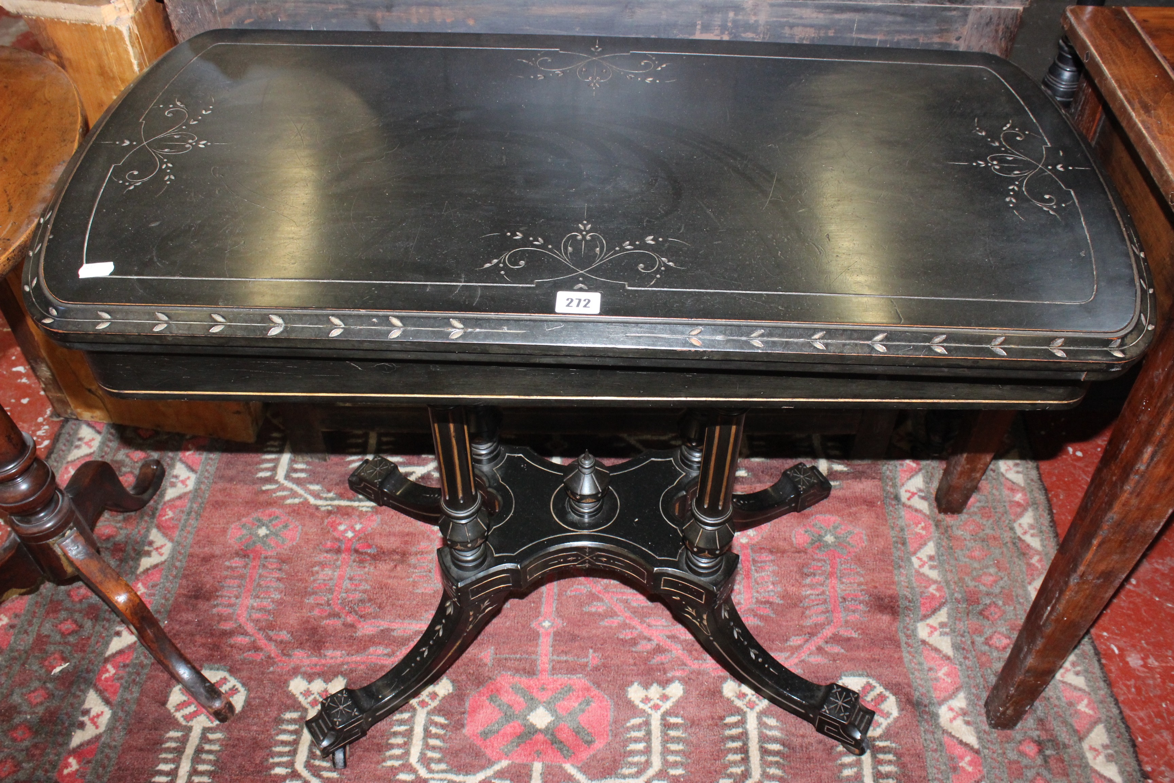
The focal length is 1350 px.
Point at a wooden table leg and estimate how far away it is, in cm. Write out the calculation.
Location: (142, 622)
Edges: (65, 538), (227, 718)
Size in pixels = √((227 − 65)² + (718 − 538)²) = 242 px
True size ≈ 24.3 cm
Depth = focal length × true size / size in pixels = 1350 × 24.3 / 242 = 135.6 cm
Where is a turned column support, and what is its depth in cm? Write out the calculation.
Location: (714, 493)
Edges: (701, 574), (728, 410)
Size in pixels = √((728 − 701)² + (574 − 410)²) = 166 px
True size ≈ 16.2 cm
Depth = focal length × true size / size in pixels = 1350 × 16.2 / 166 = 131.7 cm
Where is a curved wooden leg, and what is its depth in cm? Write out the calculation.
Location: (770, 673)
Edges: (664, 591), (867, 741)
Size in pixels = √((867 − 664)² + (741 − 591)²) = 252 px
True size ≈ 25.9 cm
Depth = focal length × true size / size in pixels = 1350 × 25.9 / 252 = 138.8 cm
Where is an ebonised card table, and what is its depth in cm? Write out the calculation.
Location: (592, 277)
Edges: (33, 261), (1151, 294)
Size in pixels = √((1151 − 33)² + (294 − 261)²) = 1118 px
True size ≈ 93.6 cm
Depth = focal length × true size / size in pixels = 1350 × 93.6 / 1118 = 113.0 cm
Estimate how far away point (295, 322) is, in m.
1.036
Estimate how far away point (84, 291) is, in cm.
105.0
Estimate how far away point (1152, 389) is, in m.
1.119
